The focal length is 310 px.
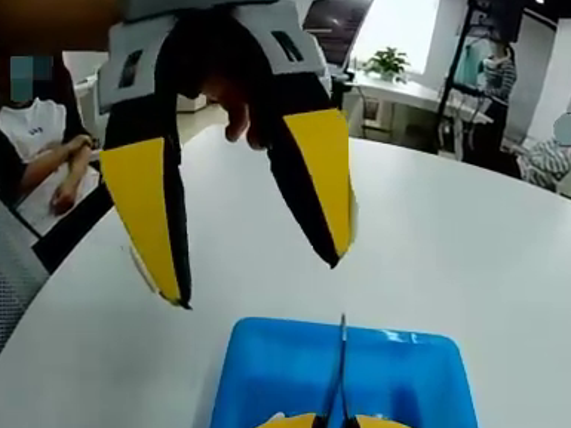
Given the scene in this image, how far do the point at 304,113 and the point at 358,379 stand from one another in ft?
0.494

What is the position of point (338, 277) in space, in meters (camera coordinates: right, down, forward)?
(0.046, 0.055, 0.266)

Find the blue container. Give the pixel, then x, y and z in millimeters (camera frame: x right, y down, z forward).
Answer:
(433,388), at (82, 97, 142)

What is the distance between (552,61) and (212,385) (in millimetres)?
4772

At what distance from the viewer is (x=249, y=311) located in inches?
8.90

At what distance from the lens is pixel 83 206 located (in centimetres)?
72.2

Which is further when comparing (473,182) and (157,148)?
(473,182)

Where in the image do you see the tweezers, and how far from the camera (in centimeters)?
(343, 350), 15.4 centimeters

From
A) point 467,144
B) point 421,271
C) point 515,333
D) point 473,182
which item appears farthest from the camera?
point 467,144

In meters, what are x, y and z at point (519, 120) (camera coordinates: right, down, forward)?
(3.003, -1.448, 3.235)

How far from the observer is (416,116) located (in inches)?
97.65

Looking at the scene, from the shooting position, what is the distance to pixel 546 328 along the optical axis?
0.213 m

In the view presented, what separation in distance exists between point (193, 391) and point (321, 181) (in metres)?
0.154

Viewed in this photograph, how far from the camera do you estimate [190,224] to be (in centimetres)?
32.6

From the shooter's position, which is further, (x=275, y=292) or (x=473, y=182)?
(x=473, y=182)

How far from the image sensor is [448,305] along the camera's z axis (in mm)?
239

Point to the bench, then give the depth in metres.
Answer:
(559, 299), 0.249 metres

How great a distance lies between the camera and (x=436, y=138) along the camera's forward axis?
6.239 feet

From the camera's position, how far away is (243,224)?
33.0cm

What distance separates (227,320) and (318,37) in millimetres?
817
